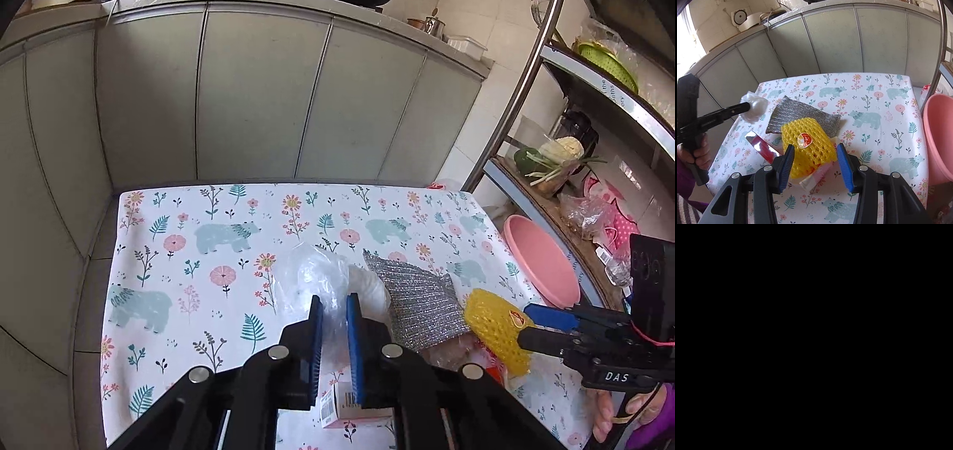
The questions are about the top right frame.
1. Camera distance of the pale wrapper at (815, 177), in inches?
Depth: 5 inches.
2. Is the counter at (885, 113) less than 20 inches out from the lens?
yes
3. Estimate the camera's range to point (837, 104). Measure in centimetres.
I'd estimate 25 centimetres.
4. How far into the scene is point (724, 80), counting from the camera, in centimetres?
55 centimetres from the camera.
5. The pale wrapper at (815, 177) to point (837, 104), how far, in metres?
Straight line: 0.17 metres.
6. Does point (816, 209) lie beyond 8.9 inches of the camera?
no
